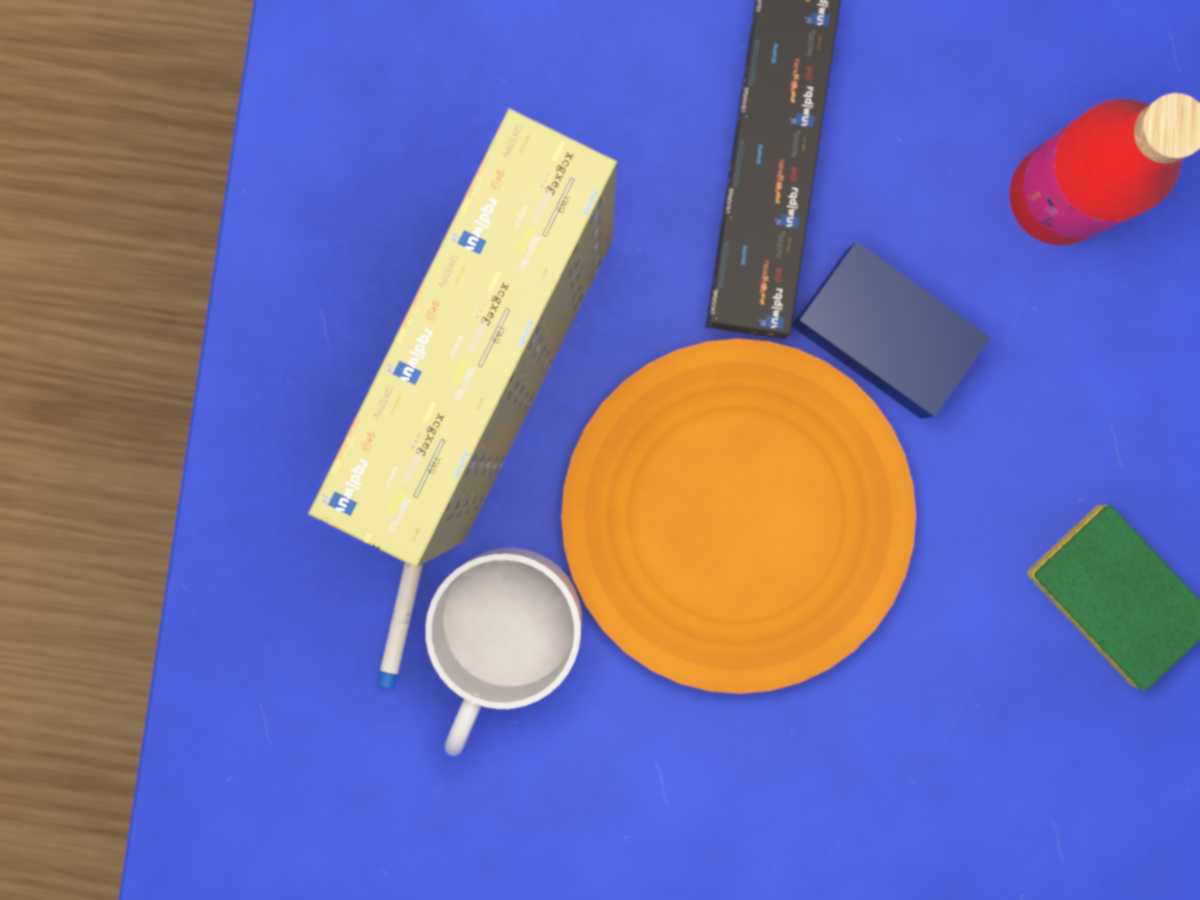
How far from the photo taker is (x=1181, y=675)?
3.770 feet

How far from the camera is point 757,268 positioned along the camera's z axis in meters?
1.111

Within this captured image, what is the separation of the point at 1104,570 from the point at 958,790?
15.3 cm

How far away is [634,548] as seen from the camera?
3.753 ft

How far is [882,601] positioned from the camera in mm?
1127

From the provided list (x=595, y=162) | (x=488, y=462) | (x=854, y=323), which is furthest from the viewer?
(x=854, y=323)

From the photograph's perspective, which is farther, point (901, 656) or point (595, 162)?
point (901, 656)

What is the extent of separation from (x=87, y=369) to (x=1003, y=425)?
122.7cm

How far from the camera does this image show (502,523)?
1.150m

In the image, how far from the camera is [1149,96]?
45.36 inches

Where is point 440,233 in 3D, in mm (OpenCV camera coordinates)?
(-93, -126, 1151)

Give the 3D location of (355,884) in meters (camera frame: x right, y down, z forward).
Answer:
(-0.142, 0.252, 1.148)

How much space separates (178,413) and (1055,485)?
1185mm

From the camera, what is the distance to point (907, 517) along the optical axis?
112.7 centimetres

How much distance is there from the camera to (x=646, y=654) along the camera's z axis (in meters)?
1.127

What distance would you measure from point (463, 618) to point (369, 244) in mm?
224
